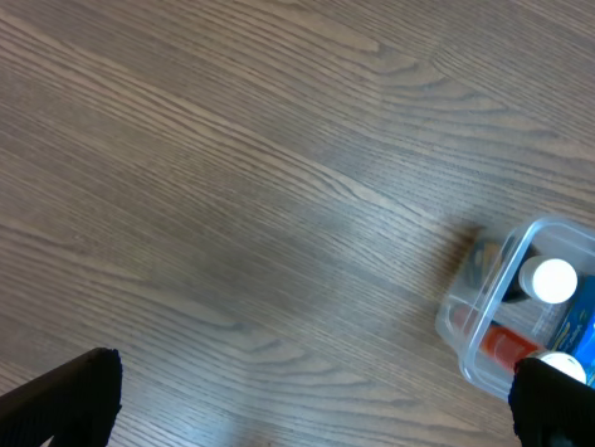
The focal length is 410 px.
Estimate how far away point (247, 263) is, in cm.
36.8
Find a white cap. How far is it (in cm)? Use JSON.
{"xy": [549, 278], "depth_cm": 26.3}
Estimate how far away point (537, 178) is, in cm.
37.8
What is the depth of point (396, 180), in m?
0.372
